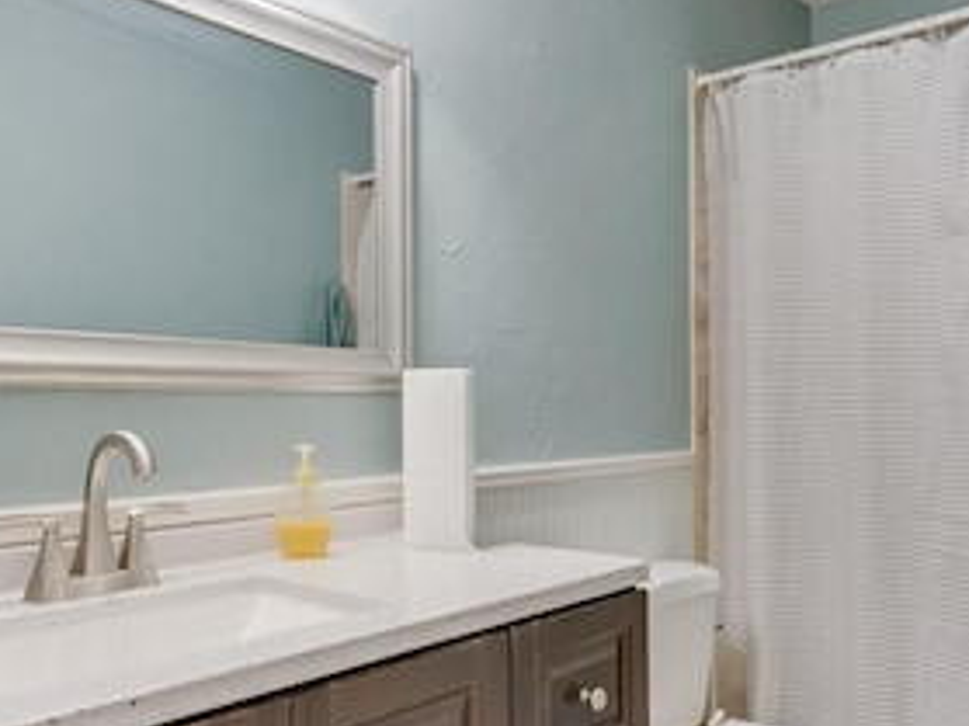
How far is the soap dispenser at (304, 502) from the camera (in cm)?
127.7
